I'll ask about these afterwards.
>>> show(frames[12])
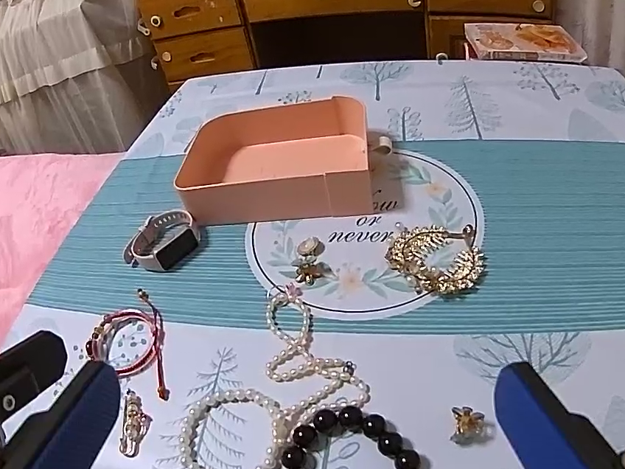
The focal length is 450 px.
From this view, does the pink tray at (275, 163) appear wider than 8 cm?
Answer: Yes.
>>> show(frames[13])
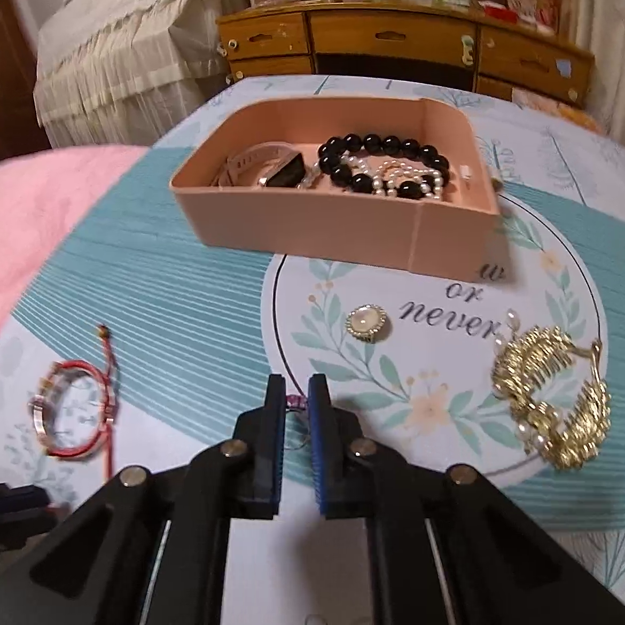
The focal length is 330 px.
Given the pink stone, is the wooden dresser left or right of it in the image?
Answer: right
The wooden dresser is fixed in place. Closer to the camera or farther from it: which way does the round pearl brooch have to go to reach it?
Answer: farther
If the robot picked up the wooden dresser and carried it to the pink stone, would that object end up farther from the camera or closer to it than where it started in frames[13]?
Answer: closer
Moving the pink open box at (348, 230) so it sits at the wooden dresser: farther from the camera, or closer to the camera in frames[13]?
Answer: farther
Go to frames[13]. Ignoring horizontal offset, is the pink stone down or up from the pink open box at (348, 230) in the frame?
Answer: down
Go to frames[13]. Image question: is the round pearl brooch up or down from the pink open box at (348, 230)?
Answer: down
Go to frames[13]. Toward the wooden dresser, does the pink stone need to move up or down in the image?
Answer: up
